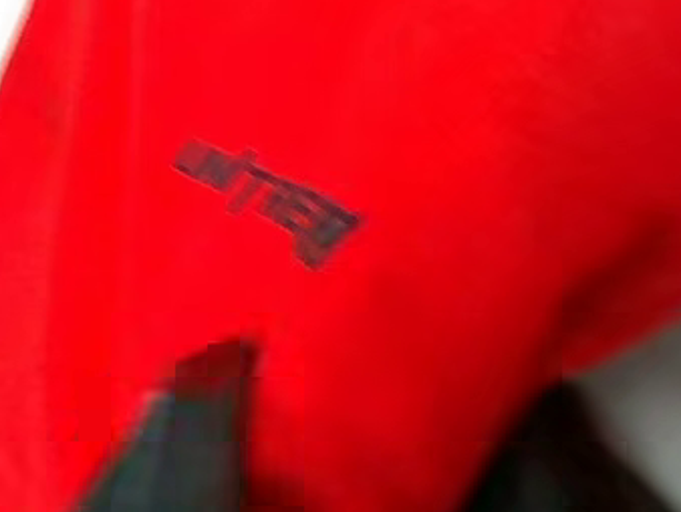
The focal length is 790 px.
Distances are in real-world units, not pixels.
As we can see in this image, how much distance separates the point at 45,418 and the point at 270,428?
0.240 ft

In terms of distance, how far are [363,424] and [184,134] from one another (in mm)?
63

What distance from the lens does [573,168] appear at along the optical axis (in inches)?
2.56

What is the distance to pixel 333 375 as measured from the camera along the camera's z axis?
7.4 cm

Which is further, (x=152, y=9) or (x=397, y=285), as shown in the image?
(x=152, y=9)

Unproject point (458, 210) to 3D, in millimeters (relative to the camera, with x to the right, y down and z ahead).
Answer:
(10, -4, 68)

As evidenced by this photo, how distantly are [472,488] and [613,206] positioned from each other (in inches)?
1.09

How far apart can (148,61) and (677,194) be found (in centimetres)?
9.2

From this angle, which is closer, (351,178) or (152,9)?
(351,178)

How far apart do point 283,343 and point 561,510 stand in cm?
3.2

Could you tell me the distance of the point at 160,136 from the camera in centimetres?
12.2

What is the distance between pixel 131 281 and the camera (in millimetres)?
119

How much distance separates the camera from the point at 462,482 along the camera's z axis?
0.230 feet

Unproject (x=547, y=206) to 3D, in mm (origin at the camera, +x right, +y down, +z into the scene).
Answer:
(17, -4, 65)

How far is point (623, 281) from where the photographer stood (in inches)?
2.68

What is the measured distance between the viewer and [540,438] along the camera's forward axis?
0.068 meters

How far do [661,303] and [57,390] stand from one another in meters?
0.100

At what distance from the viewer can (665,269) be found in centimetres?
6.8

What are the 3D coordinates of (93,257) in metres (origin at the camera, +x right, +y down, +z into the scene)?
(-0.044, 0.000, 0.139)

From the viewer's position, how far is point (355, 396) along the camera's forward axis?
0.072m
